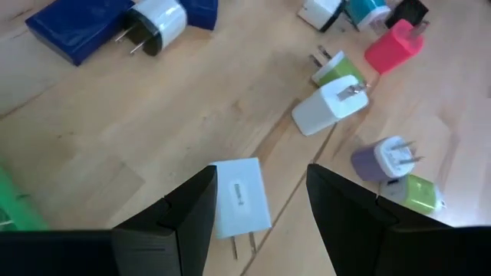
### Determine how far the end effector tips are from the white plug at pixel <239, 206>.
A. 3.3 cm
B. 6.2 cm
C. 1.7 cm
B

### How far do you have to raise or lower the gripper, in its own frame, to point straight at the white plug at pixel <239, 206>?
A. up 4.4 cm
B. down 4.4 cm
B

